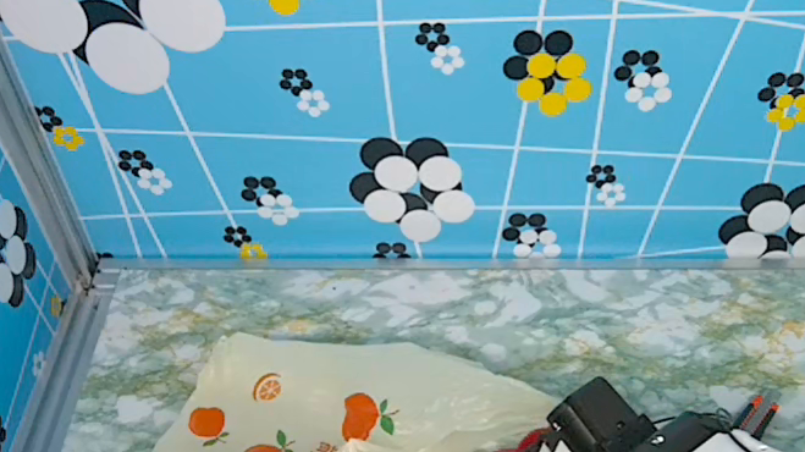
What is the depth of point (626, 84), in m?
1.063
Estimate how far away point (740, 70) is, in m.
1.045
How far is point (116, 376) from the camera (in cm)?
111.3
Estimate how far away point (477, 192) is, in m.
1.186
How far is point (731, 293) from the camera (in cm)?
120.3
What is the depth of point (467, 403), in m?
0.928
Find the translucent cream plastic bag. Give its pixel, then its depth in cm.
(220, 429), 99.7 cm
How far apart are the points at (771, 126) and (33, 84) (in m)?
0.884
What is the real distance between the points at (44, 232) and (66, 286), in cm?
9.6
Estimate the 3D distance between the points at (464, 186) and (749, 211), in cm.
38.5
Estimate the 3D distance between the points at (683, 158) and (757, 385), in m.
0.302
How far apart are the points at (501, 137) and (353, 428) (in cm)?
41.8
